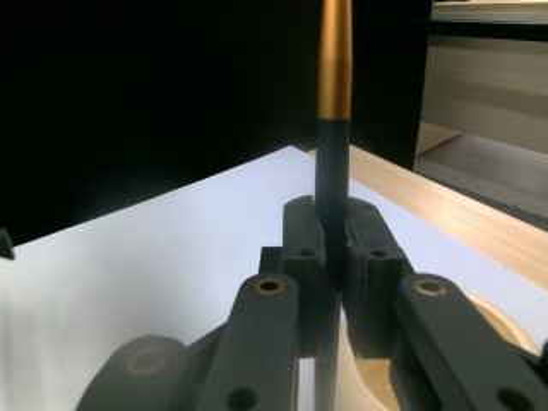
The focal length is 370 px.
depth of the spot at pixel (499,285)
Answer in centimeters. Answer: Approx. 31.5cm
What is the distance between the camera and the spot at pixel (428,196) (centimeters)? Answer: Approx. 48.0cm
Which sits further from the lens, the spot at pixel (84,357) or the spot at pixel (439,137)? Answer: The spot at pixel (439,137)
